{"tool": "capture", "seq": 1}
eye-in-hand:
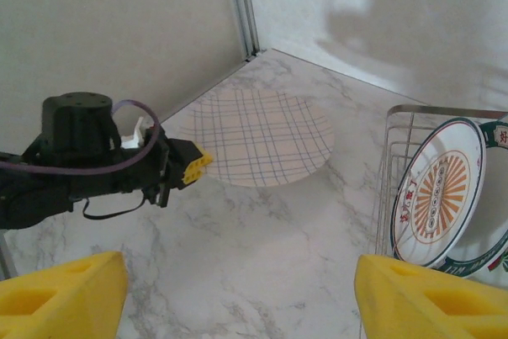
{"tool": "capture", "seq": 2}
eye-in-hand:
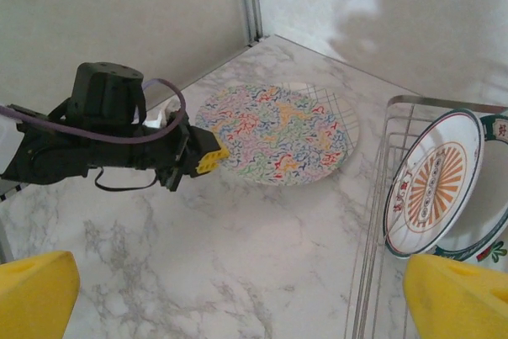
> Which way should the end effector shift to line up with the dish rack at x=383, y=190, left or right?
right
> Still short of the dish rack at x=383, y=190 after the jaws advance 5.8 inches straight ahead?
yes
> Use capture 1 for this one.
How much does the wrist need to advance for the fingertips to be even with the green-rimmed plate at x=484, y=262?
6.2 inches
